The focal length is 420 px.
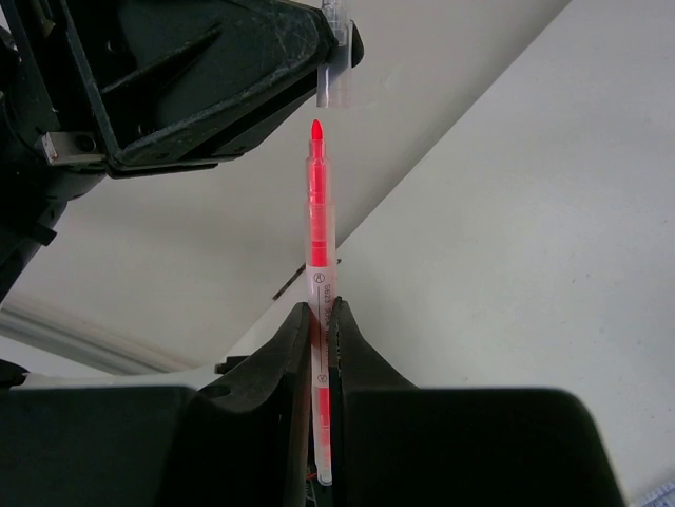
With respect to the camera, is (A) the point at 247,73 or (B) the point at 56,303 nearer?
(A) the point at 247,73

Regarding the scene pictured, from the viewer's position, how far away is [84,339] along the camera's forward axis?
671mm

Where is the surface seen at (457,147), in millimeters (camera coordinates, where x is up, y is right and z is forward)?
(151, 162, 574)

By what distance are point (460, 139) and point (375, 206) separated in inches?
6.68

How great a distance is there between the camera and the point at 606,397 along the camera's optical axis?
0.961 feet

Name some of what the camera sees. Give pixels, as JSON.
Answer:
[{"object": "clear cap", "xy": [331, 81]}, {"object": "red pen", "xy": [316, 237]}]

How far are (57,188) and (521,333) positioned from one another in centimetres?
35.9

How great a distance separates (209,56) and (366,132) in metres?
0.503

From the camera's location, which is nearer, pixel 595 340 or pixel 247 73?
pixel 247 73

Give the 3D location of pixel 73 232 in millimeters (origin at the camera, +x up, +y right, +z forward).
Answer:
(33, -373, 579)

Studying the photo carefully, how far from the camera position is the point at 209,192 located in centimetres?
59.8

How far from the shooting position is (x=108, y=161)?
14.5 centimetres

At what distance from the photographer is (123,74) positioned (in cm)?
14.1

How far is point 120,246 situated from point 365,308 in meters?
0.369

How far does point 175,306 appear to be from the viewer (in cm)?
68.7

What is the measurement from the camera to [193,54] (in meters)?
0.128

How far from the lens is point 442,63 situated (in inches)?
22.93

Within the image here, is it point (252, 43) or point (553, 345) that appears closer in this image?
point (252, 43)
